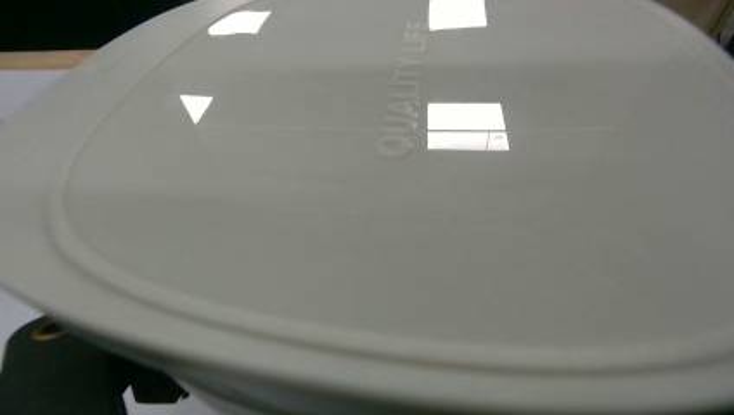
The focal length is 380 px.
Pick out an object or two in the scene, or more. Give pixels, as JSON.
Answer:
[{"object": "lid", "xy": [390, 173]}]

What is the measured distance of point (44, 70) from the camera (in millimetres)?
342

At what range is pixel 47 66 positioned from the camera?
350 mm

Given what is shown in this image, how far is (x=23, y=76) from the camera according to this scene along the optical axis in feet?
1.088
